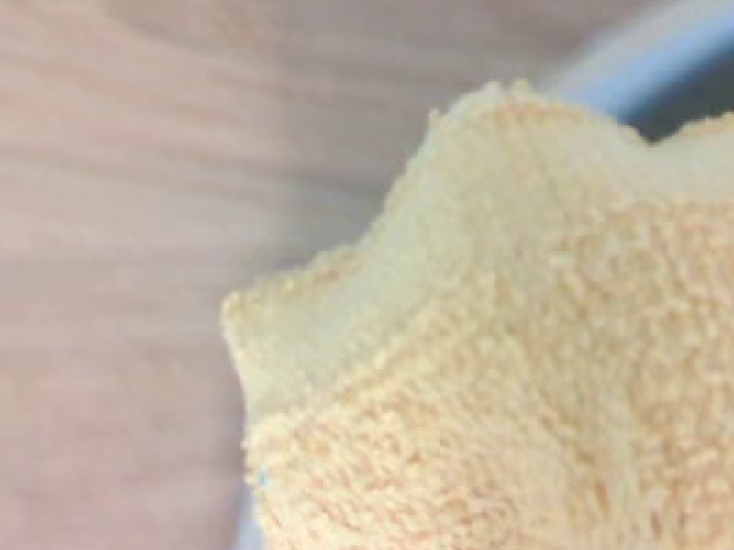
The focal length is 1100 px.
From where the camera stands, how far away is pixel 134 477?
0.649 ft

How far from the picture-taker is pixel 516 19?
191 mm

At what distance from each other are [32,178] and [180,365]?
0.042m

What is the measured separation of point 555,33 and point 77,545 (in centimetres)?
12.3

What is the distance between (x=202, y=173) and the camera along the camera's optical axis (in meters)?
0.197

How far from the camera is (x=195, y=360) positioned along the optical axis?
0.197 meters

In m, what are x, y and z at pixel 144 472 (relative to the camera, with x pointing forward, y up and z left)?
(0.198, -0.035, 0.039)

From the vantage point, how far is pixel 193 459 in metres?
0.197

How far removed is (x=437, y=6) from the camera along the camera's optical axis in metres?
0.193

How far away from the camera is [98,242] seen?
200 millimetres

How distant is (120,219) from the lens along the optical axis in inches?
7.83

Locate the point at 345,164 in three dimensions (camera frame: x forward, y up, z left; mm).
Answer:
(194, 19, 4)

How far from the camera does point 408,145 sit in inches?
7.59

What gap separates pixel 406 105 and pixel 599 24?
36mm

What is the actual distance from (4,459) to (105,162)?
0.056 meters

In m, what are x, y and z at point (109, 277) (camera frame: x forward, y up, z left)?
(0.199, -0.001, 0.045)

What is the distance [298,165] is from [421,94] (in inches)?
0.97
